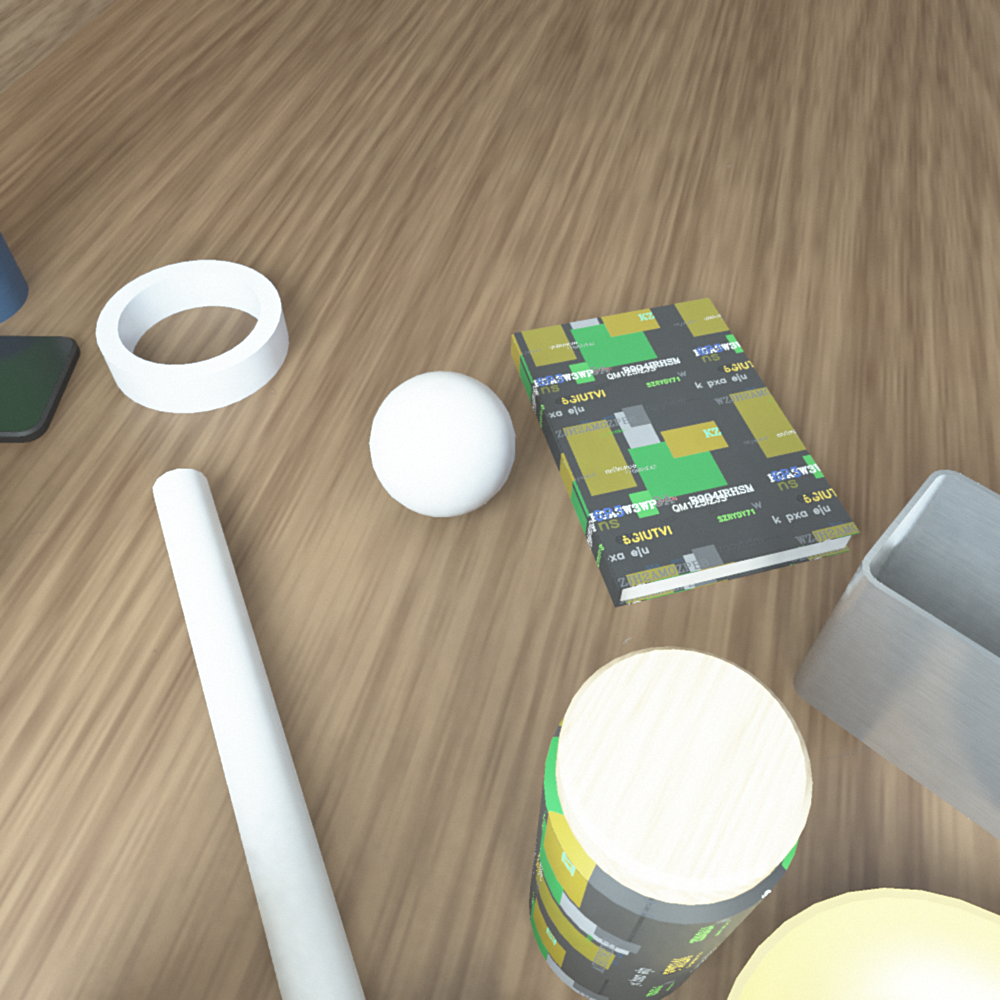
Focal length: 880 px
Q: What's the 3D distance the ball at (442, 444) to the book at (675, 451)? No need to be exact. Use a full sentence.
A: Taking depth into account, the ball at (442, 444) and the book at (675, 451) are 5 in apart.
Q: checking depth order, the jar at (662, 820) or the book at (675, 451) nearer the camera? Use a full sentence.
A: Between the jar at (662, 820) and the book at (675, 451), the lens is nearest to the jar.
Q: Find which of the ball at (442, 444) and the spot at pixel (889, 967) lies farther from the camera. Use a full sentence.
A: For the ball at (442, 444) versus the spot at pixel (889, 967), the deeper object is the ball at (442, 444).
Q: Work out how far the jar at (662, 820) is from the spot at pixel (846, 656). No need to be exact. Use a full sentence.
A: The direct distance between the jar at (662, 820) and the spot at pixel (846, 656) works out to 7 in.
